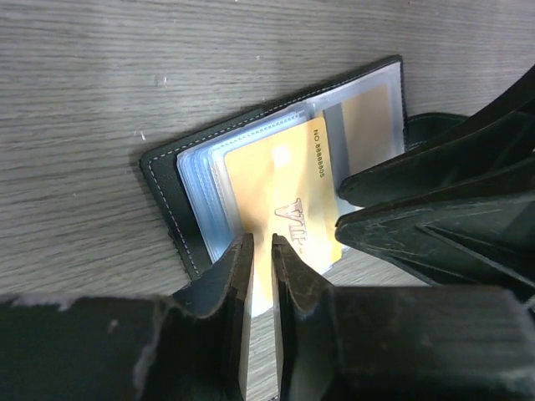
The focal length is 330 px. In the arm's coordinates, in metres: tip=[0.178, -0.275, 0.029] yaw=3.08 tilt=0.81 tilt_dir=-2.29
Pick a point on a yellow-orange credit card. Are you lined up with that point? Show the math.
Yellow-orange credit card: at (279, 171)
Going straight down, the gripper lands at: (253, 237)
Error right in the picture ≈ 0.013 m
Error up in the picture ≈ 0.030 m
Picture right, in the arm's axes = (cos(yaw), sin(yaw)) = (cos(3.08), sin(3.08)) = (-0.998, 0.062)
Picture up, in the arm's axes = (-sin(yaw), cos(yaw)) = (-0.062, -0.998)
Move = error right × picture right + error up × picture up = 0.013 × (-0.998, 0.062) + 0.030 × (-0.062, -0.998) = (-0.015, -0.029) m
Target = tip + move = (0.178, -0.275) + (-0.015, -0.029) = (0.163, -0.304) m
Length of the move = √((-0.015)² + (-0.029)²) = 0.033 m
Lined up (within 0.02 m)? 0.033 ≥ 0.02, so no
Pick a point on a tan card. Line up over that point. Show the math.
Tan card: at (368, 117)
Going straight down, the gripper lands at: (253, 237)
Error right in the picture ≈ 0.074 m
Error up in the picture ≈ 0.055 m
Picture right, in the arm's axes = (cos(yaw), sin(yaw)) = (cos(3.08), sin(3.08)) = (-0.998, 0.062)
Picture up, in the arm's axes = (-sin(yaw), cos(yaw)) = (-0.062, -0.998)
Move = error right × picture right + error up × picture up = 0.074 × (-0.998, 0.062) + 0.055 × (-0.062, -0.998) = (-0.077, -0.050) m
Target = tip + move = (0.178, -0.275) + (-0.077, -0.050) = (0.101, -0.325) m
Length of the move = √((-0.077)² + (-0.050)²) = 0.092 m
Already lined up (within 0.02 m)? 0.092 ≥ 0.02, so no
